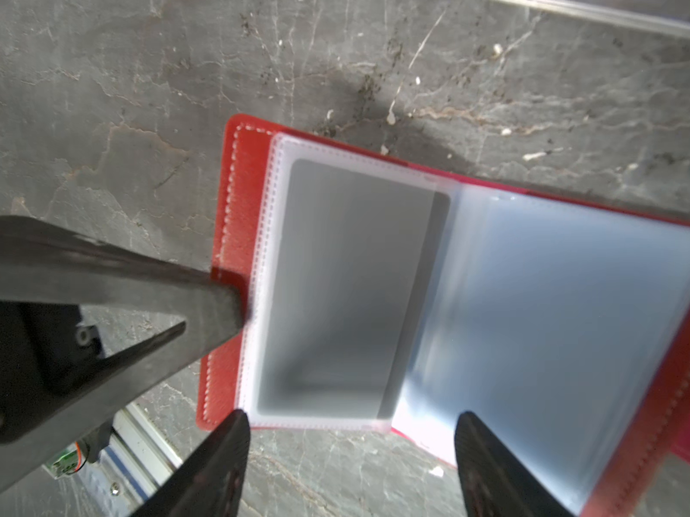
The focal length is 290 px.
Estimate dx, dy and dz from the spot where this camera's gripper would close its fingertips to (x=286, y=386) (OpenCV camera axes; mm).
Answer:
(-23, -9, 9)

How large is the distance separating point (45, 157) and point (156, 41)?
16.3cm

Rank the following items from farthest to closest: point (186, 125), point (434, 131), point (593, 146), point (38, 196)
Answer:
point (38, 196), point (186, 125), point (434, 131), point (593, 146)

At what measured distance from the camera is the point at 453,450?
0.11 meters

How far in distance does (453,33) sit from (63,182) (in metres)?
0.30

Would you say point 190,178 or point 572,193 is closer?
point 572,193

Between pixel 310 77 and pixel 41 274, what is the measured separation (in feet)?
0.37

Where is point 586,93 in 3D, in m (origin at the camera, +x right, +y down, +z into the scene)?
(0.075, -0.048, 0.087)

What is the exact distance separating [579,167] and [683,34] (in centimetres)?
3.8

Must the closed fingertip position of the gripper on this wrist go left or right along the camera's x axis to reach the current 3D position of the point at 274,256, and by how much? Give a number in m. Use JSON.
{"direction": "left", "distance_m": 0.024}

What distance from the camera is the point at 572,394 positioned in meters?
0.09

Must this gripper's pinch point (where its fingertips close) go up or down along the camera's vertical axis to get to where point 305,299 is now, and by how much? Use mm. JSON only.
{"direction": "up", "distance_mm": 38}

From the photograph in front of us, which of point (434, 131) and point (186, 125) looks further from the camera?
point (186, 125)

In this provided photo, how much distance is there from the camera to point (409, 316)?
0.349 ft

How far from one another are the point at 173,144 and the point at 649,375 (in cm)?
23.2

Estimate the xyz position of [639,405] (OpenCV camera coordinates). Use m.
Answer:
(0.088, 0.041, 0.084)

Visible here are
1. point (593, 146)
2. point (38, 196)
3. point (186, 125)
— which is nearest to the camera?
point (593, 146)

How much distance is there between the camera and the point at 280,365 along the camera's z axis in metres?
0.10

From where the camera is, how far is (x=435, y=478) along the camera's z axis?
12.5 cm

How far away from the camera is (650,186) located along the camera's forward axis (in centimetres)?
8.3

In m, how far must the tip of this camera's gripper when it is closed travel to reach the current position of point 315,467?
0.08

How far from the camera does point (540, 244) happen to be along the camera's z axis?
0.09 meters

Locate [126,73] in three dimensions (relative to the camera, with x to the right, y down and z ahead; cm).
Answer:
(-13.7, -10.9, 18.7)

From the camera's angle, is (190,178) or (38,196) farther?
(38,196)

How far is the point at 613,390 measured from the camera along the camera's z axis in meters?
0.09

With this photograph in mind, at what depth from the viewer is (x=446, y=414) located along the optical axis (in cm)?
11.0

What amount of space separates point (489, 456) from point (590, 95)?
0.10 meters
